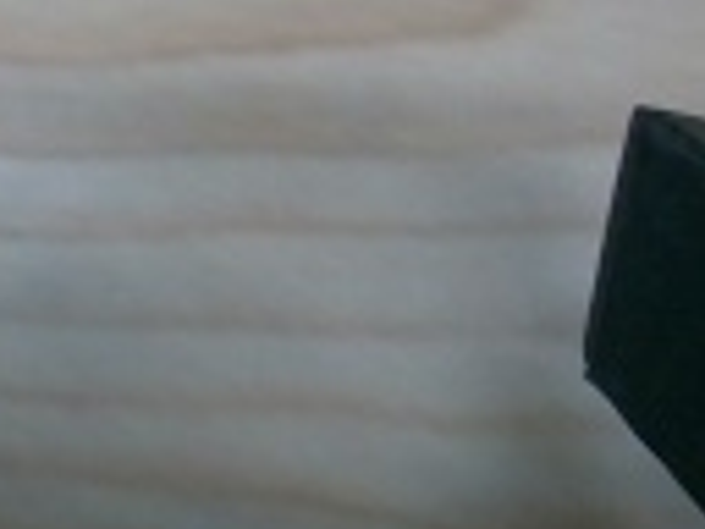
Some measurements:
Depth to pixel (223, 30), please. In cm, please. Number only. 13.6
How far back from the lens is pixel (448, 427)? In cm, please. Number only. 12.1
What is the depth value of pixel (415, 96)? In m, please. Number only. 0.134
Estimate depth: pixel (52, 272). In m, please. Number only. 0.122
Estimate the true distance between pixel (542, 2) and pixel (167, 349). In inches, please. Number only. 2.3
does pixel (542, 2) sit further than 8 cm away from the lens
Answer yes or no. Yes.
